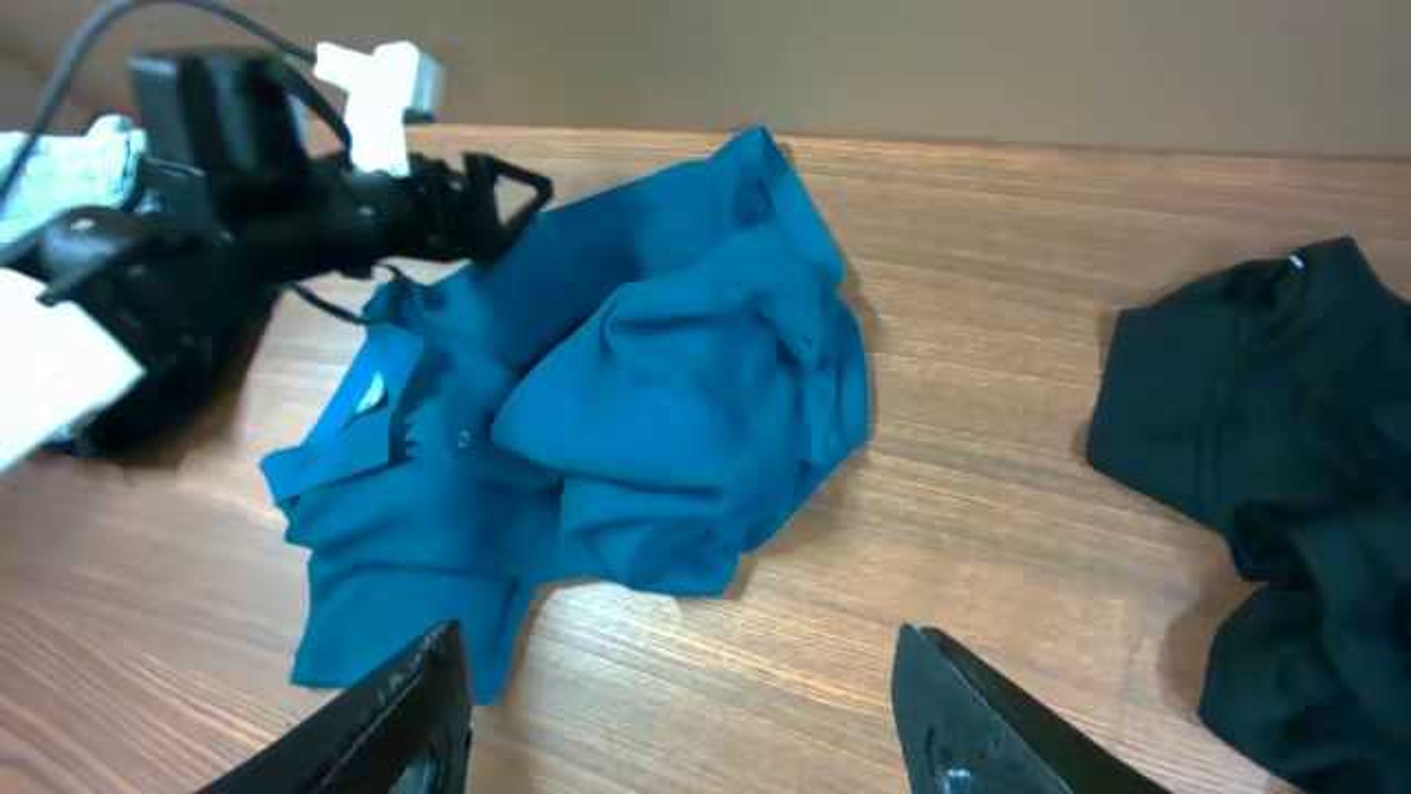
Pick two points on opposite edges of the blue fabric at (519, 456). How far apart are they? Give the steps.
Actual size ≈ 39.2 cm
Edge pixels: (310, 549), (849, 311)
Size in pixels = sqrt((849 - 310)^2 + (549 - 311)^2) = 589 px
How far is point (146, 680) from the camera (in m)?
0.544
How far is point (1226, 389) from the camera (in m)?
0.383
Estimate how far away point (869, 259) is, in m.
0.493
